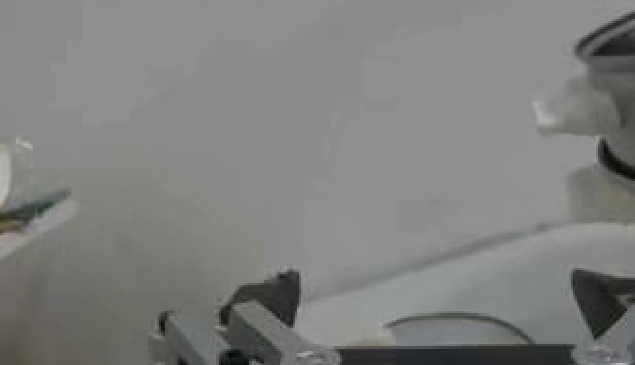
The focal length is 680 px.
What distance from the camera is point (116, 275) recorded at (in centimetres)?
83.4

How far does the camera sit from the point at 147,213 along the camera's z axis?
80.5 centimetres

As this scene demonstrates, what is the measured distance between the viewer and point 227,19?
0.723 metres

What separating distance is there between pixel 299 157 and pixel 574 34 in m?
0.324

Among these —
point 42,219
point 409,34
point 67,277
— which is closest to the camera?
point 42,219

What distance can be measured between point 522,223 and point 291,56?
31.5 cm

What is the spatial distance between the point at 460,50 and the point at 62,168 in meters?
0.463

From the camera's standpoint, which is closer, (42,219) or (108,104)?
(42,219)

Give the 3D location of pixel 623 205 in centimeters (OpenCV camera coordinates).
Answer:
(17.9, 1.4, 38.1)

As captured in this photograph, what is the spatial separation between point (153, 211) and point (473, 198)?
362mm

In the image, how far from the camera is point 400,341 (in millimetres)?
629

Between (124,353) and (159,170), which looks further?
(124,353)

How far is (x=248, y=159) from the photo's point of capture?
0.768 m

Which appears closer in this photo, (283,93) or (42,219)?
(42,219)

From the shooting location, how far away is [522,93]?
0.700 m

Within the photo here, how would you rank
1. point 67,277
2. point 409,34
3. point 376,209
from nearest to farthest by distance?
point 409,34 < point 376,209 < point 67,277

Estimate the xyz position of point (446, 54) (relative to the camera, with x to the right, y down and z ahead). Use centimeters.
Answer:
(13.7, -13.5, 70.0)

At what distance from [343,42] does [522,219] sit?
0.279 meters

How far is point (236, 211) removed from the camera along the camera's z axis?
31.08 inches

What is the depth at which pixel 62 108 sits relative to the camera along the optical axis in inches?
30.65

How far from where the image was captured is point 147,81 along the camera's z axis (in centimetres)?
75.7

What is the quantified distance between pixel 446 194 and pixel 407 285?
10.8cm

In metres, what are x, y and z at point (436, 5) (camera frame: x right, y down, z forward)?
(0.123, -0.184, 0.685)
